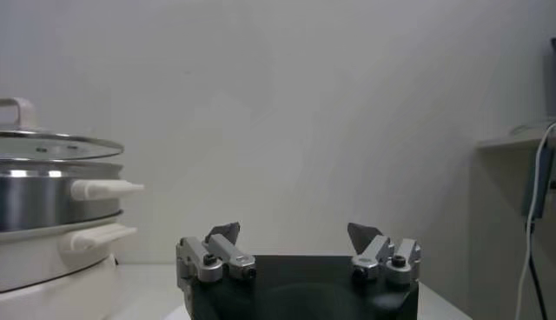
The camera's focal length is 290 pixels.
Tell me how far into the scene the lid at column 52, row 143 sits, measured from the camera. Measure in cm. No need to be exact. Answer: Depth: 31 cm.
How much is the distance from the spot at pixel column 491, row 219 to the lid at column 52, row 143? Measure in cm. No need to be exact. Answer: 87 cm or so.
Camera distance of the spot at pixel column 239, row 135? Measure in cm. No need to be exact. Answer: It's about 69 cm away.
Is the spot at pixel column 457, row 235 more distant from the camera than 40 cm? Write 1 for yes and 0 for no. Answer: 1
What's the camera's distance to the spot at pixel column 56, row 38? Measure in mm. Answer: About 695 mm.
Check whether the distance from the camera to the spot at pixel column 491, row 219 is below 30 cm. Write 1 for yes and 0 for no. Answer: 0
